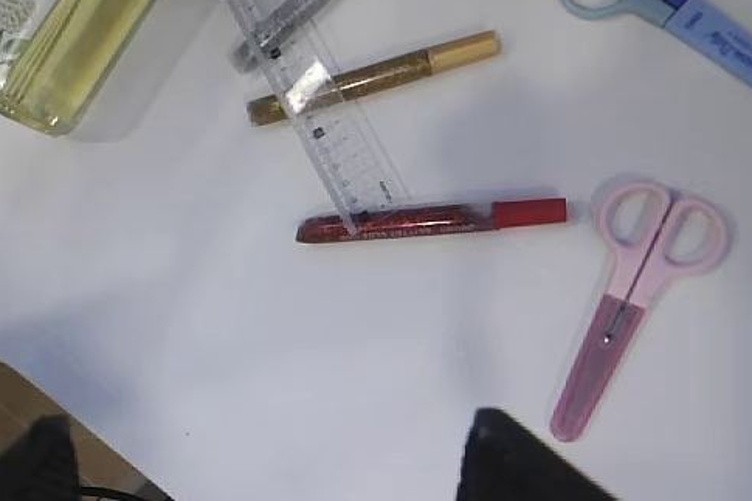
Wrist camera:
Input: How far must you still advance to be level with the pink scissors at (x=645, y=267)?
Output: 21.2 cm along the approach axis.
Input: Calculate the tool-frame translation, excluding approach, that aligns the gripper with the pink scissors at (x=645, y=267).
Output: Move 17.6 cm right and 6.8 cm down.
